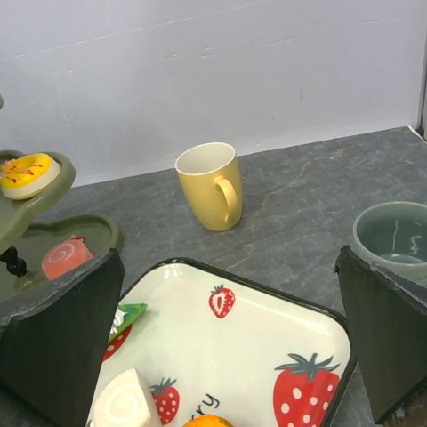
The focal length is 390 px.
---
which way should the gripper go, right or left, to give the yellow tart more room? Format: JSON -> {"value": "right"}
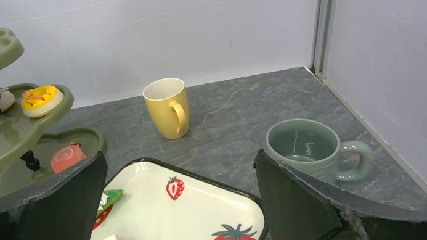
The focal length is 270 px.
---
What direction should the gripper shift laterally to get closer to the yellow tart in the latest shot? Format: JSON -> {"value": "left"}
